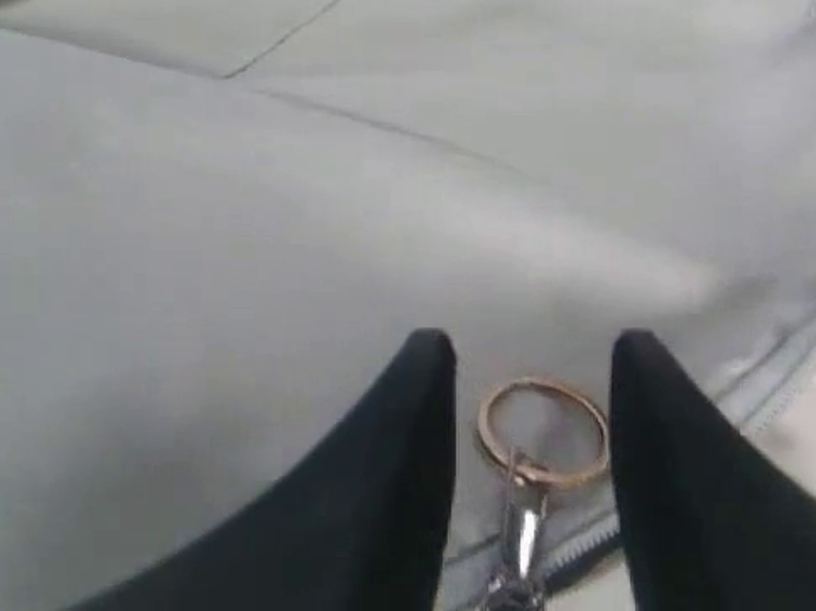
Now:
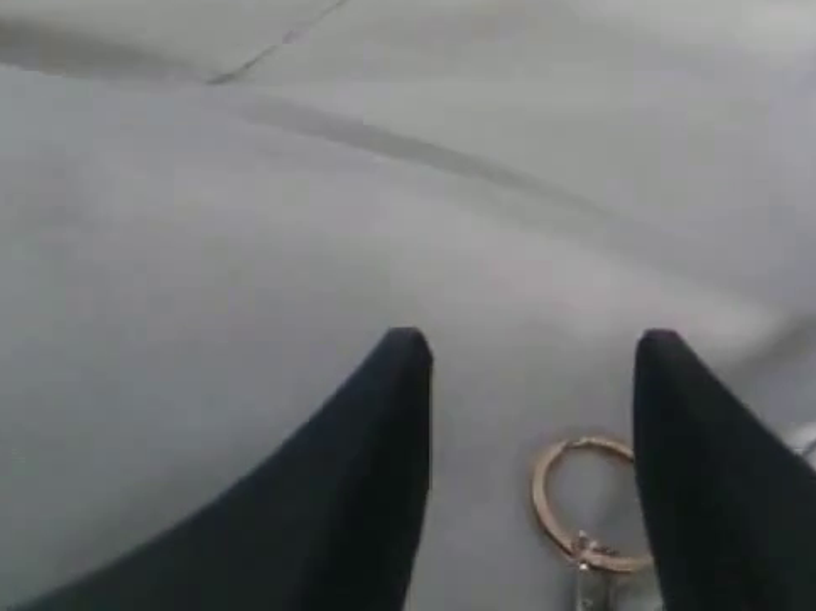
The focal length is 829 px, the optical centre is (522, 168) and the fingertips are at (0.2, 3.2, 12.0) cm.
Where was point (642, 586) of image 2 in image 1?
[575, 504]
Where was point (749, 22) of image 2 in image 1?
[708, 14]
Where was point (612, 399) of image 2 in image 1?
[567, 353]
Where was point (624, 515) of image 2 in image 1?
[562, 441]
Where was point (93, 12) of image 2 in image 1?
[110, 13]
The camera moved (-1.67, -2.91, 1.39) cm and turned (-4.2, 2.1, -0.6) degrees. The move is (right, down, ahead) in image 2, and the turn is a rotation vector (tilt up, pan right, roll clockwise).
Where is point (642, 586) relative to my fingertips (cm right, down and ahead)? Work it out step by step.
In image 1: (575, 504)
Lens distortion: small
Corrected for the turn = (575, 504) rotated by (4.2, -2.1, 0.6) degrees = (540, 435)
Disparity in y = 435 - 586 = -151 px
Pixels from centre = 435 - 168 = 267 px
Depth = (focal length * move down - pixels from centre * move ahead) / disparity = (829 * (-2.91) - 267 * 1.39) / (-151) = (-2412.39 - 371.13) / (-151) = -2783.52 / (-151) = 18.4 cm
Right of the camera = (x - centre x) * depth / focal length = (642 - 522) * 18.4 / 829 = 2.7 cm
Down from the camera = (y - centre y) * depth / focal length = (586 - 168) * 18.4 / 829 = 9.3 cm
Offset = (right, down, depth) - fingertips = (2.7, 9.3, 18.4) - (0.2, 3.2, 12.0) = (2.5, 6.1, 6.4) cm
Between the fingers? no
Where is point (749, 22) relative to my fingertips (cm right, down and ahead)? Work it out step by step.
In image 1: (708, 14)
Lens distortion: small
Corrected for the turn = (708, 14) rotated by (4.2, -2.1, 0.6) degrees = (681, -47)
Disparity in y = -47 - 22 = -69 px
Pixels from centre = -47 - 168 = -215 px
Depth = (focal length * move down - pixels from centre * move ahead) / disparity = (829 * (-2.91) - (-215) * 1.39) / (-69) = (-2412.39 - (-298.85)) / (-69) = -2113.54 / (-69) = 30.6 cm
Right of the camera = (x - centre x) * depth / focal length = (749 - 522) * 30.6 / 829 = 8.4 cm
Down from the camera = (y - centre y) * depth / focal length = (22 - 168) * 30.6 / 829 = -5.4 cm
Offset = (right, down, depth) - fingertips = (8.4, -5.4, 30.6) - (0.2, 3.2, 12.0) = (8.2, -8.6, 18.6) cm
Between the fingers? no
